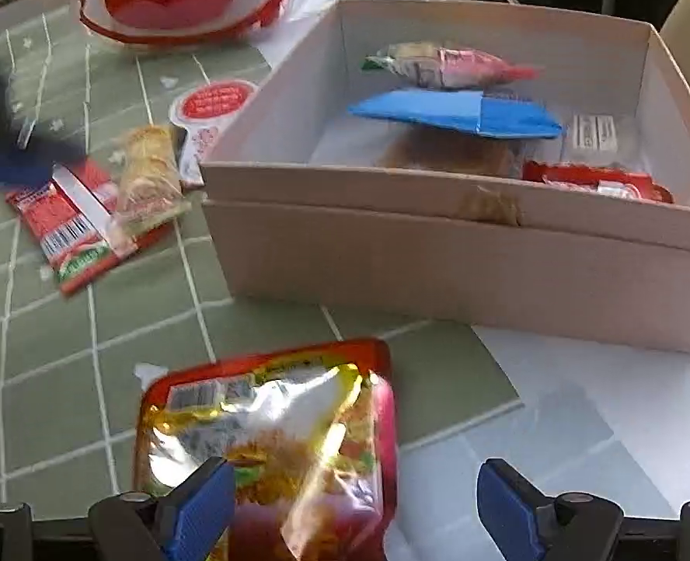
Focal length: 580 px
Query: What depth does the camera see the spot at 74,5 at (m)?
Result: 0.473 m
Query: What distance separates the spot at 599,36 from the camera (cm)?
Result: 30.4 cm
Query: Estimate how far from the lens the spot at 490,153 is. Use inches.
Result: 9.8 in
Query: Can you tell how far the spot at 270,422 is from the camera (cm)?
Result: 18.9 cm
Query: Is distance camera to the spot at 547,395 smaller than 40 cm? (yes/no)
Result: yes
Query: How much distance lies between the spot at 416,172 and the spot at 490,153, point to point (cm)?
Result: 7.7 cm
